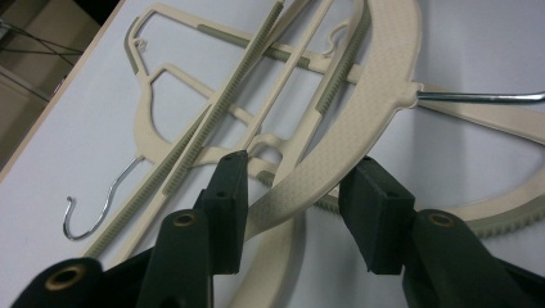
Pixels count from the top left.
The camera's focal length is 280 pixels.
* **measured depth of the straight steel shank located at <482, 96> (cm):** 12.1
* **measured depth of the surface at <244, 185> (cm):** 9.4
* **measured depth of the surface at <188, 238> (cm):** 6.3
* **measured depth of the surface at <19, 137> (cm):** 127.8
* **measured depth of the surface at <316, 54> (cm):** 18.2
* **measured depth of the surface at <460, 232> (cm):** 6.2
